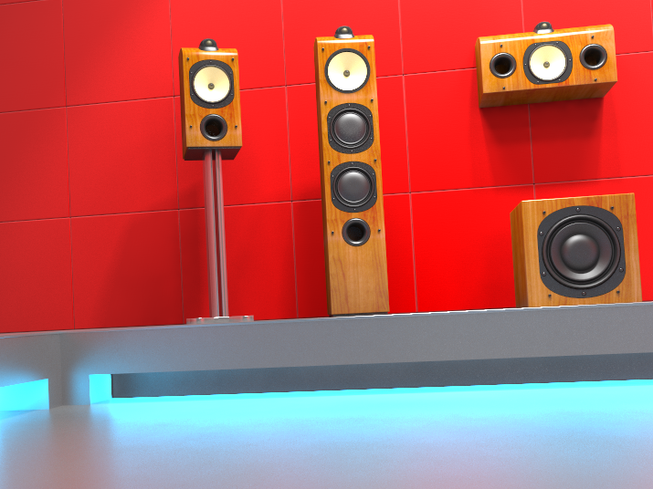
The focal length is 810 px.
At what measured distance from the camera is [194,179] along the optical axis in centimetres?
351

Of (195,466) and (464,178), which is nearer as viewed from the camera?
(195,466)

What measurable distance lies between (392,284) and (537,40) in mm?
1104

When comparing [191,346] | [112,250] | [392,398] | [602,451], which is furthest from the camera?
[112,250]

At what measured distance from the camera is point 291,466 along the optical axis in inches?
55.8

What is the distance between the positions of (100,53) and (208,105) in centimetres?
94

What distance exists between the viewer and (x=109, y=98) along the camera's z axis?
3584mm

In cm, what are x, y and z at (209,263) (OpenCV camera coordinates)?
(-43, 7, 297)

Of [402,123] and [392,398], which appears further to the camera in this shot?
[402,123]

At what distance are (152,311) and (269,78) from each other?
113 centimetres

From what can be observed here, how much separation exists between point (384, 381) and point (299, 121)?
126 centimetres

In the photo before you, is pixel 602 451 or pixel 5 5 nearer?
pixel 602 451

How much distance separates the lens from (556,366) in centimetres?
271

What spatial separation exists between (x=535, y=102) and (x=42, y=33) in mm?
2186

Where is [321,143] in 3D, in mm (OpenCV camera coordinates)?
(-17, -361, 2916)

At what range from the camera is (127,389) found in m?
2.87

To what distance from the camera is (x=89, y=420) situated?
7.35 ft

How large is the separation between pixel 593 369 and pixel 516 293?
1.42ft

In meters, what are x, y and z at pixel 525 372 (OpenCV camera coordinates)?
(0.66, 0.43, 2.72)

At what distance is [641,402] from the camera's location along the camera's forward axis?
209 cm

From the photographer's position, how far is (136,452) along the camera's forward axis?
5.37 feet

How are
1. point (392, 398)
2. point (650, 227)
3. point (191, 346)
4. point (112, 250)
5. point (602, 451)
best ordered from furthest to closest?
1. point (112, 250)
2. point (650, 227)
3. point (191, 346)
4. point (392, 398)
5. point (602, 451)

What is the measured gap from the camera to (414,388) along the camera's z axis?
8.97ft
